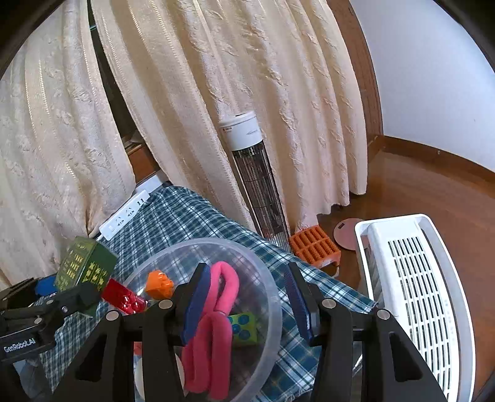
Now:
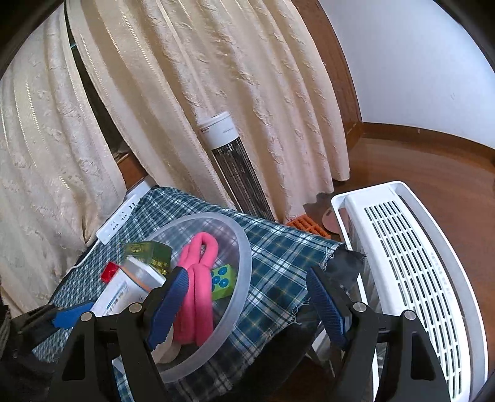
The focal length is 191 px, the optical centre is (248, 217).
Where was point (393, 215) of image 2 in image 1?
[416, 253]
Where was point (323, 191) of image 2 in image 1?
[338, 202]
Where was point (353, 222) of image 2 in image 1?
[374, 253]
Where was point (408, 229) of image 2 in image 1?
[428, 272]
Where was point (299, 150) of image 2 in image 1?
[320, 158]
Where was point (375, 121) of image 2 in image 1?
[396, 136]
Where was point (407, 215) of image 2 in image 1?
[429, 256]
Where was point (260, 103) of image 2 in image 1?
[287, 106]
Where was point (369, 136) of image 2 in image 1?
[389, 150]
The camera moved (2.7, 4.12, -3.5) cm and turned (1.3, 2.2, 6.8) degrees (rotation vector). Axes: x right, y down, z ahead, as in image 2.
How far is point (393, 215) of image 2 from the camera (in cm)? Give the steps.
Same point in image 1: (416, 253)
Lens distortion: too large to triangulate
Depth ≈ 30.1 cm
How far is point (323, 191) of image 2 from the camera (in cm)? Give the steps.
Same point in image 1: (338, 202)
Lens distortion: too large to triangulate
Depth ≈ 125.5 cm
